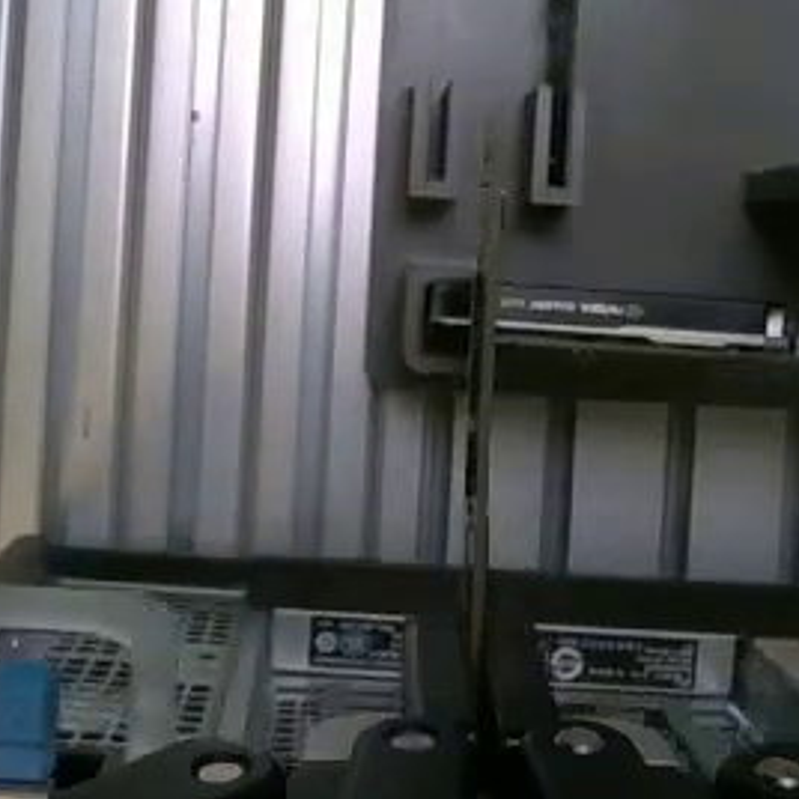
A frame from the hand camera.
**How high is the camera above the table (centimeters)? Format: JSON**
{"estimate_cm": 37.3}

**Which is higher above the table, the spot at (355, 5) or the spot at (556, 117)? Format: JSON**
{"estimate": "spot at (556, 117)"}

